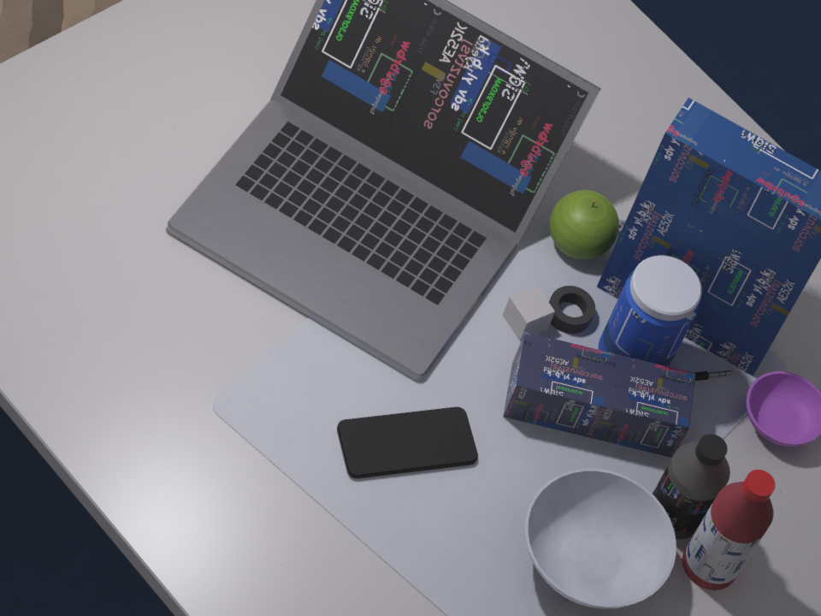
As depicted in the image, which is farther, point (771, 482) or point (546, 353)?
point (546, 353)

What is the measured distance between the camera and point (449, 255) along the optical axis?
266.5 cm

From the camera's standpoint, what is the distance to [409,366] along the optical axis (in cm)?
257.7

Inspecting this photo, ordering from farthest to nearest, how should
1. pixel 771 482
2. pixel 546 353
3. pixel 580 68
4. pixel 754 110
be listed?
pixel 754 110 → pixel 580 68 → pixel 546 353 → pixel 771 482

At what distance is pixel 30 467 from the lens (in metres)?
3.308

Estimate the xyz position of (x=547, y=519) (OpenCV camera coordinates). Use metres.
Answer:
(0.142, 0.220, 2.499)

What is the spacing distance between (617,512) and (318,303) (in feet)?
1.290

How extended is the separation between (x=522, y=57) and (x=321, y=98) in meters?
0.243

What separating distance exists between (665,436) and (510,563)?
0.732 feet

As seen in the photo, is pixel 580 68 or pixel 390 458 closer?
pixel 390 458

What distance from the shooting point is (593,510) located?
252.2 cm

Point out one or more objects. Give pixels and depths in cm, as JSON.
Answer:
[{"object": "jar", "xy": [653, 310], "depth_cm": 251.6}]

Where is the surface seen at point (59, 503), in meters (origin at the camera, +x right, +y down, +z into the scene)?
(-0.479, 0.267, 3.286)

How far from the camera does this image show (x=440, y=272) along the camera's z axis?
2.650 metres

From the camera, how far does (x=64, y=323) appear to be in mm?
2544

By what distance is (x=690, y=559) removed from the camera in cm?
249.7

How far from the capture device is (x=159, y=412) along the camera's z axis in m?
2.506

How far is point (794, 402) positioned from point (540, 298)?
0.305 meters
